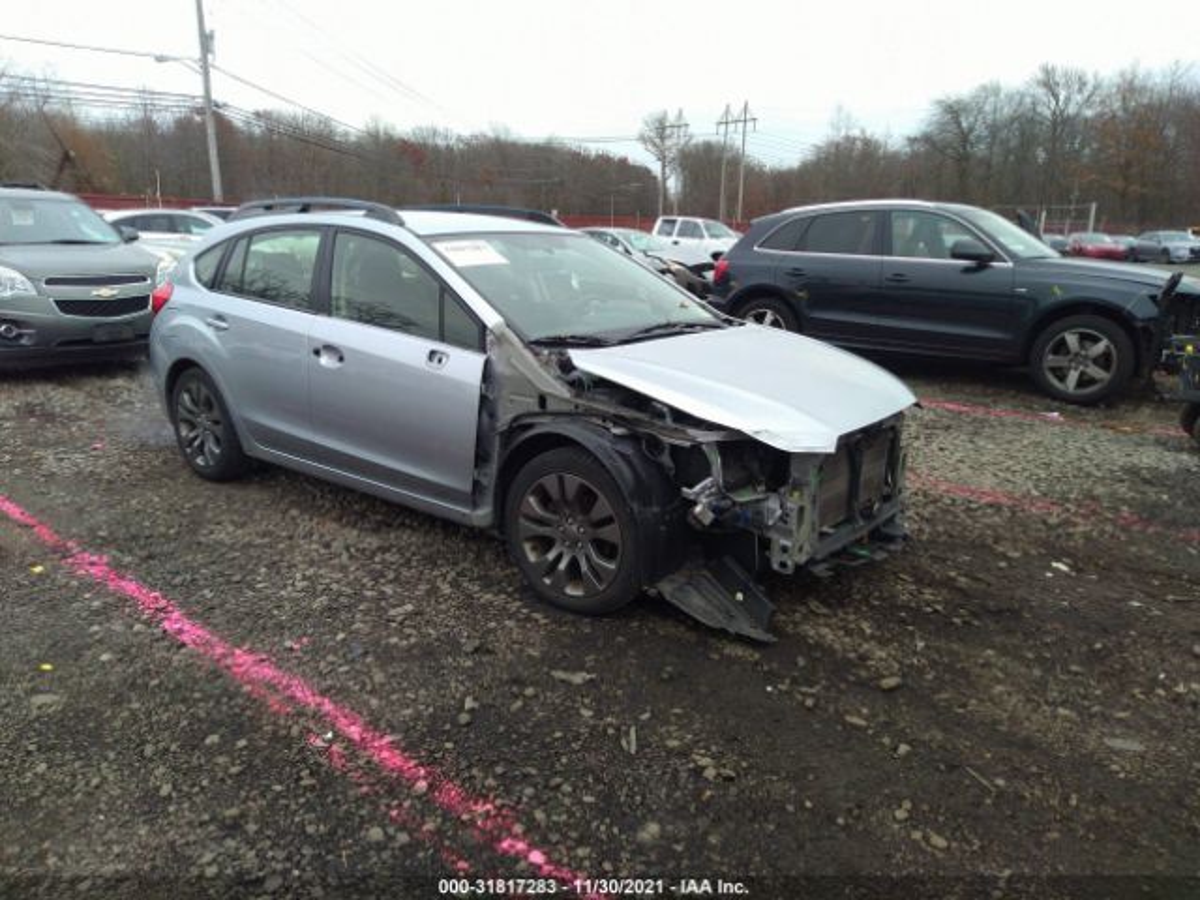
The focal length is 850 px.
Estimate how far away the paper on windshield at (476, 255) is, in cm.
420.7
